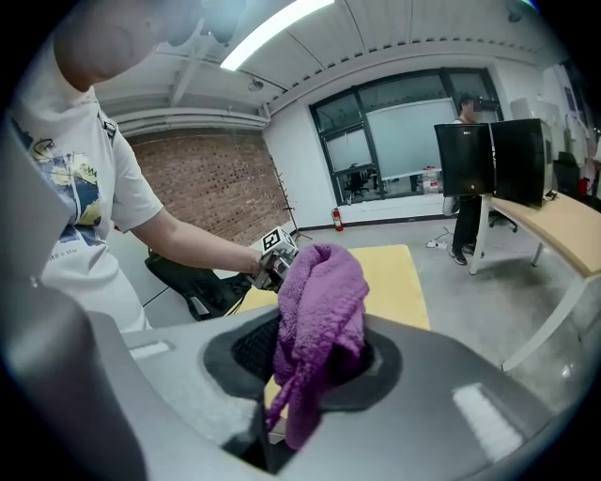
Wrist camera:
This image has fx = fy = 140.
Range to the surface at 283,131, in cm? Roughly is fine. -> 239 centimeters
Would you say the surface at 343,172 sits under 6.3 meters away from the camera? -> Yep
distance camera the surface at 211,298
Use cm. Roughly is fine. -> 82 centimeters
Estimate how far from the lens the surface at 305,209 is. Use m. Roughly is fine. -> 2.97 meters
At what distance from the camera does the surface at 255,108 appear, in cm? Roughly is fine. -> 213 centimeters
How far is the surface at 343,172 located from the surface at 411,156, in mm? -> 1258 millimeters
